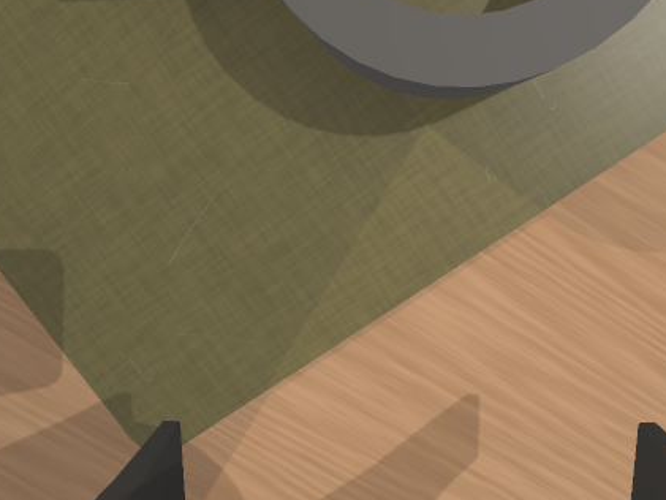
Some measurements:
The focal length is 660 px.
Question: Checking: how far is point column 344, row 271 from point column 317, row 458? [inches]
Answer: 2.6

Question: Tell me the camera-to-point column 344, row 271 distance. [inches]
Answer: 8.2

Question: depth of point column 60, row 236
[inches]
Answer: 8.5

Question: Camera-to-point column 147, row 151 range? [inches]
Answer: 8.2

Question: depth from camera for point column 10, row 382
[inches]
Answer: 9.0

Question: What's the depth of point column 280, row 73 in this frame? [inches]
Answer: 7.9

